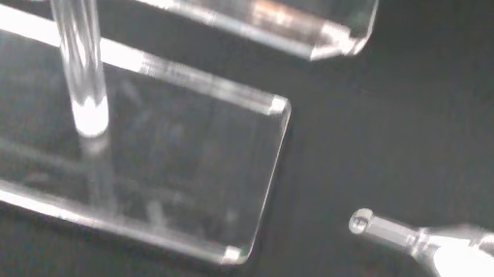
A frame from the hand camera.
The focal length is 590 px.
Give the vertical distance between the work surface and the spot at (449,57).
0 centimeters
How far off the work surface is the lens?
31 centimeters
